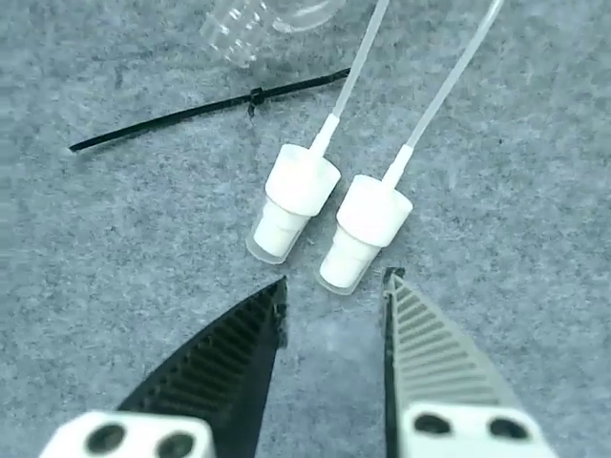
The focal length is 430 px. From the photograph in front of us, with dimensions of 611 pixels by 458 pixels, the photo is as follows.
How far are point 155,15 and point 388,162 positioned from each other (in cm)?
9.7

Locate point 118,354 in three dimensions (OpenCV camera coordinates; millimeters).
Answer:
(-86, 58, 199)

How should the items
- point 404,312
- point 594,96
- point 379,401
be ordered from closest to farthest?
point 404,312 < point 594,96 < point 379,401

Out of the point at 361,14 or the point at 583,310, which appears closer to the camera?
the point at 361,14

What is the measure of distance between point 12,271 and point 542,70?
0.225 m

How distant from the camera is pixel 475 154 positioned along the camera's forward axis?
15.2 cm

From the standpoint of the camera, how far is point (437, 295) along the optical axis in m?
0.170

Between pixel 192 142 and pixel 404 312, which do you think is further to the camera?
pixel 192 142

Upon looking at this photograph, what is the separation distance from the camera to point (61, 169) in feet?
0.569

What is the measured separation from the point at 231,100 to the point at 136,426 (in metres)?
0.113

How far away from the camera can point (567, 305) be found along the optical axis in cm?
16.5

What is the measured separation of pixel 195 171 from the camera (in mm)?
167

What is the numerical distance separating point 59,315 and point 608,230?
0.745 feet

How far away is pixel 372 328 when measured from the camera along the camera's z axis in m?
0.178

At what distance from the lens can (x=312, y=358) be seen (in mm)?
186

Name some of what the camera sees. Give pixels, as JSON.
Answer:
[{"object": "black cable tie", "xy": [191, 113]}, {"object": "clear bottle", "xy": [254, 18]}]

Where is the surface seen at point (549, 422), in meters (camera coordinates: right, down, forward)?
(0.103, 0.082, 0.183)

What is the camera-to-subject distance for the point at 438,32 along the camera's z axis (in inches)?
5.58
